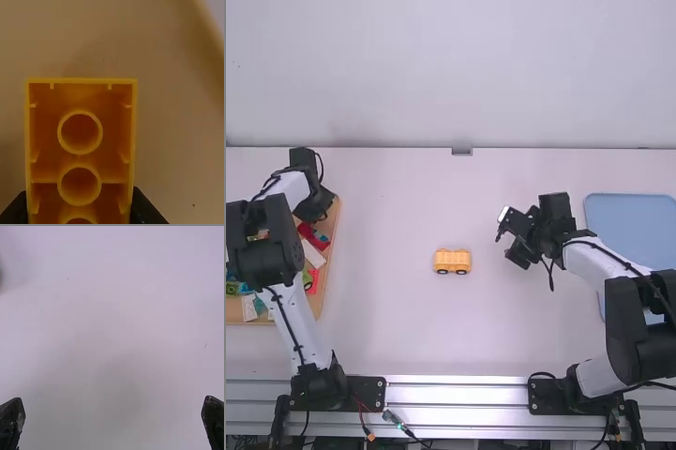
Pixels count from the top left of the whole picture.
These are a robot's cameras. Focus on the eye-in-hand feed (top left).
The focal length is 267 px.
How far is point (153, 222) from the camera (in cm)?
6.7
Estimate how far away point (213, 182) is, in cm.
10.6
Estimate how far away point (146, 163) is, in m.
0.104
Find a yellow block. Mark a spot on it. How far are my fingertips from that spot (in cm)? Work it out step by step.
Where the fingertips would meet: at (79, 203), depth ≈ 9.5 cm
Yellow block: at (43, 165), depth ≈ 8.6 cm
Ahead = object depth − fingertip depth = 8.6 − 9.5 = -0.9 cm
Right of the fingertips ≈ -1.2 cm
Down from the fingertips ≈ -1.6 cm
Total distance = √(ahead² + right² + down²) = √((-0.9)² + (-1.2)² + (-1.6)²) = 2.2 cm
